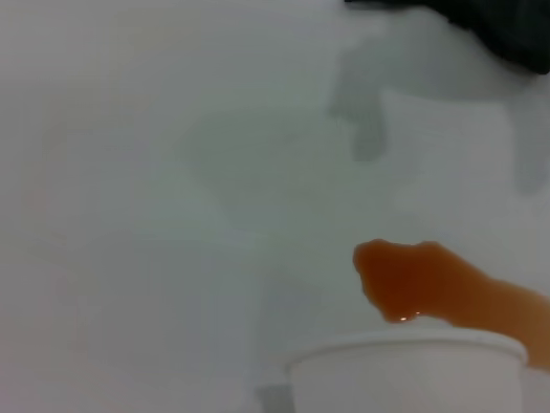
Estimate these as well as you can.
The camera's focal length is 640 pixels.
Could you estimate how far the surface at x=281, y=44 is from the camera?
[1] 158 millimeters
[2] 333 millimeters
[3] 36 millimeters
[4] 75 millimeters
[2] 333 millimeters

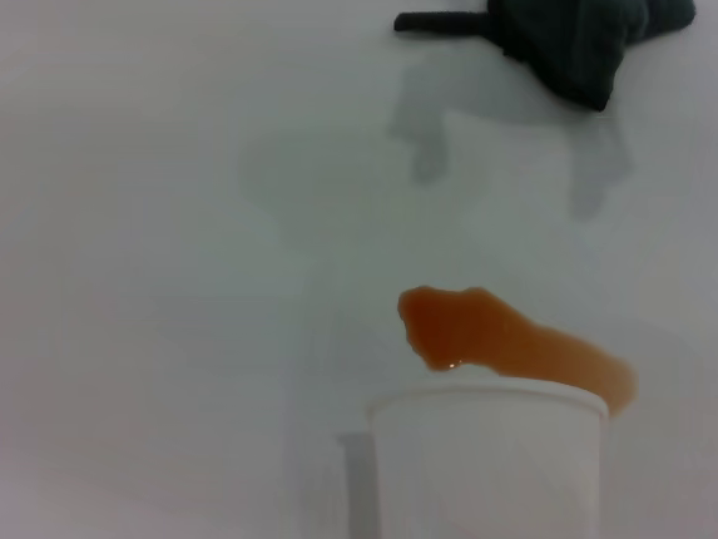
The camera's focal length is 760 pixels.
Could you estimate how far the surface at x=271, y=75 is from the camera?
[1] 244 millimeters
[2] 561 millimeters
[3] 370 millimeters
[3] 370 millimeters

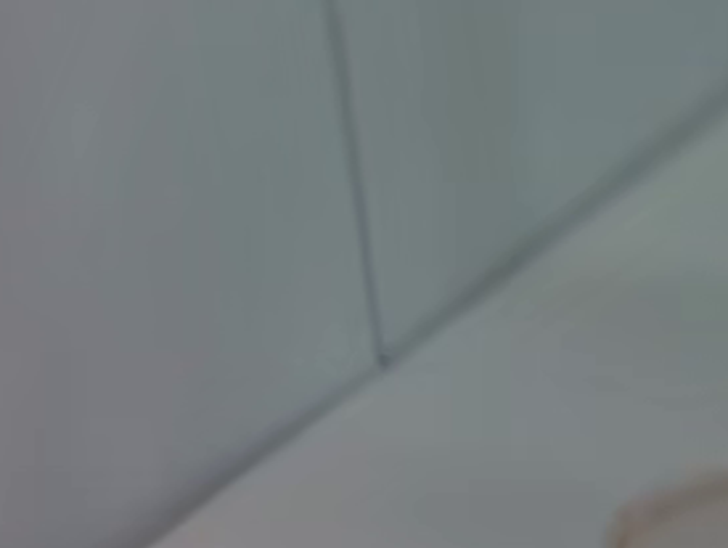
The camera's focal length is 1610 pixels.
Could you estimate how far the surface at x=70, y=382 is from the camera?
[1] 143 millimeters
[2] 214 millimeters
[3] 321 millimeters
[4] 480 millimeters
[4] 480 millimeters

